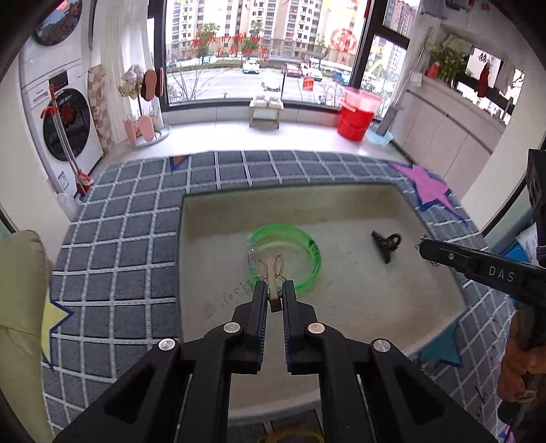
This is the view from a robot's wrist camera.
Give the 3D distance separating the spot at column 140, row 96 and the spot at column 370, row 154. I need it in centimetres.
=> About 191.7 centimetres apart.
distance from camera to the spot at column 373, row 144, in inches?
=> 68.1 inches.
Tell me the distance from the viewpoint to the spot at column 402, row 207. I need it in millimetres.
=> Depth: 265 millimetres.
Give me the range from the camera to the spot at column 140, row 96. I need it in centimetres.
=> 107.9 centimetres, roughly.
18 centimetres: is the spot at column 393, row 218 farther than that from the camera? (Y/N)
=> Y.
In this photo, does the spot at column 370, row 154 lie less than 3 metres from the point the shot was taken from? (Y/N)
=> Y.
